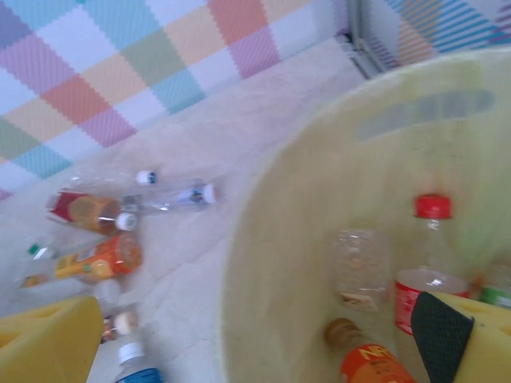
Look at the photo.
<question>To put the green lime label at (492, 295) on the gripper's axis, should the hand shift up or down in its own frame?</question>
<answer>down</answer>
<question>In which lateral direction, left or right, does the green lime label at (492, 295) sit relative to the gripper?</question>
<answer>right</answer>
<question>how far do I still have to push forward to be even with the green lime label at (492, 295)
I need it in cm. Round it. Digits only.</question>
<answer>14</answer>
